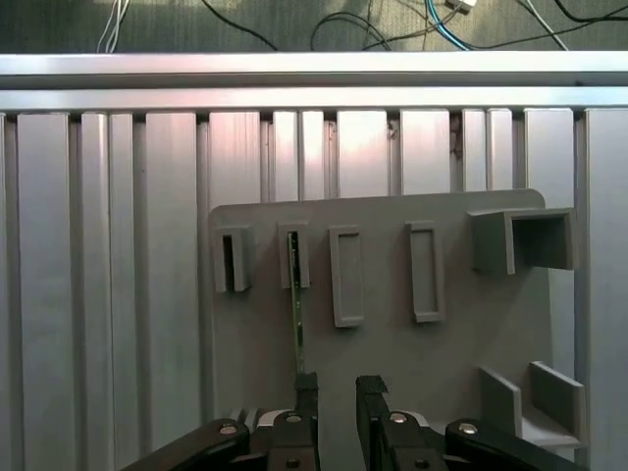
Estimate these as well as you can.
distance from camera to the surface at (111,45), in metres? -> 1.064
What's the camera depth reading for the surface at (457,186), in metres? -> 0.246
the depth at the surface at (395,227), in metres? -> 0.235
